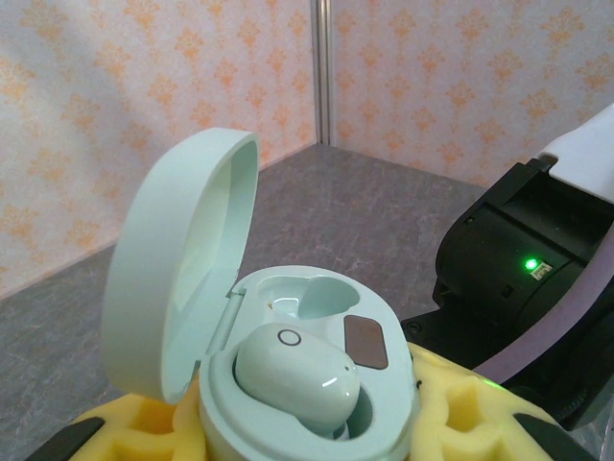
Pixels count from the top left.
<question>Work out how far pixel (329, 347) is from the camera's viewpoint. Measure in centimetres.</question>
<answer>6.5</answer>
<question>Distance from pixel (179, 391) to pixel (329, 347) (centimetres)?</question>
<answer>2.7</answer>
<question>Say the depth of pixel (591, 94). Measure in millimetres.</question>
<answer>616</answer>
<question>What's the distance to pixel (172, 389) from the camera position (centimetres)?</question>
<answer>6.2</answer>
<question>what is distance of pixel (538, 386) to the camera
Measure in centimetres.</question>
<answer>15.8</answer>
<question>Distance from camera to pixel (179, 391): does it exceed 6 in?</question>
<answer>No</answer>
